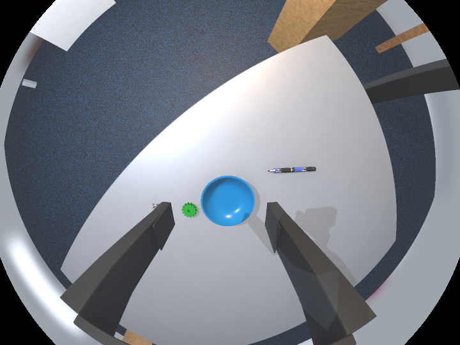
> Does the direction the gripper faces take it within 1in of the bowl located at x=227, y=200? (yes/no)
no
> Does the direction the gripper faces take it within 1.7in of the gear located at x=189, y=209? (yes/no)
no
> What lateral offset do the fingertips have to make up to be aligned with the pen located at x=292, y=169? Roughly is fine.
Roughly 13cm to the right.
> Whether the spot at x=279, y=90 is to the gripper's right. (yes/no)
yes
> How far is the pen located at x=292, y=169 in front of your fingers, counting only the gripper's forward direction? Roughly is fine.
16cm or so.
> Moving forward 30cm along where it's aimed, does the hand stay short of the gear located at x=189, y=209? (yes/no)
no
